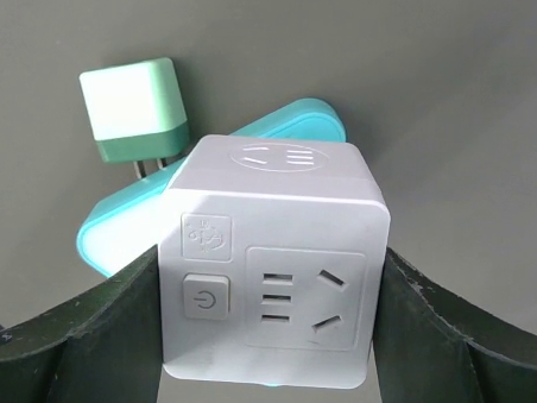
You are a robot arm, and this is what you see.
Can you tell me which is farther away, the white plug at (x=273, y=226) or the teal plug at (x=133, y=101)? The teal plug.
